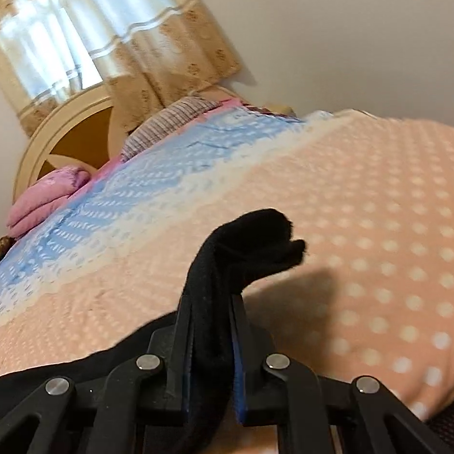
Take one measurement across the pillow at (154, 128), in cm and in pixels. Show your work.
Actual size ≈ 56.7 cm
Endpoints: (122, 148), (205, 99)
Size in pixels = √((205 - 122)² + (148 - 99)²) = 96 px
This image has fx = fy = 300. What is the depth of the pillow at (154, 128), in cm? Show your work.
Depth = focal length · actual size / size in pixels = 300 · 56.7 / 96 = 177.2 cm
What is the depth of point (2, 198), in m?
2.021
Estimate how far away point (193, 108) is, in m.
1.622
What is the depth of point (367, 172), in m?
0.264
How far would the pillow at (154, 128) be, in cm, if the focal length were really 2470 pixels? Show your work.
Depth = focal length · actual size / size in pixels = 2470 · 56.7 / 96 = 1458.8 cm
